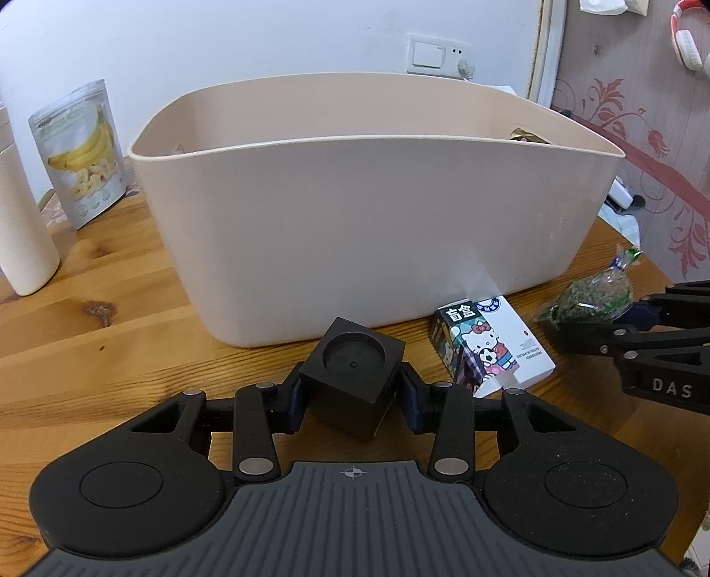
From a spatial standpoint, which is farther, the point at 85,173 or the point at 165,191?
the point at 85,173

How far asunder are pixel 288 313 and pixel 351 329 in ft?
0.132

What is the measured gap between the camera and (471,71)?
1.882 ft

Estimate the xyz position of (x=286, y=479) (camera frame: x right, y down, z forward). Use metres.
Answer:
(-0.013, 0.037, 0.057)

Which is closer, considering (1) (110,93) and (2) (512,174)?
(2) (512,174)

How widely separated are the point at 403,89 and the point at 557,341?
0.253 metres

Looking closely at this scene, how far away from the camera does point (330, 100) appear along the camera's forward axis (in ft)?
0.849

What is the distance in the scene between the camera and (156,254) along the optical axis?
0.240m

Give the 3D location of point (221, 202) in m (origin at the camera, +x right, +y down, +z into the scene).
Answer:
(-0.044, -0.029, 0.101)

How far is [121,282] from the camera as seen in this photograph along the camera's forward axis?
21.4 cm

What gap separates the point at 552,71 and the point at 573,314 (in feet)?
2.638

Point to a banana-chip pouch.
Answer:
(80,151)

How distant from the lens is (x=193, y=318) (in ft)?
0.636

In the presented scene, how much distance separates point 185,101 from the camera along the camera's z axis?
7.69 inches

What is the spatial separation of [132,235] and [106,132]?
161 mm

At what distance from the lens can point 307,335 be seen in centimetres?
17.2

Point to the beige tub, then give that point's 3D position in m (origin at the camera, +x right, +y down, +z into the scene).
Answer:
(377, 231), at (0.010, -0.023, 0.128)

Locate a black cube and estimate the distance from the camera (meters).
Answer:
(353, 377), 0.116 meters

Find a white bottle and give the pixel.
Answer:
(22,222)

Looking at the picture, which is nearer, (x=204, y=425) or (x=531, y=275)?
(x=204, y=425)

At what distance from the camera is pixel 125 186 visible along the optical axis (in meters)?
0.330
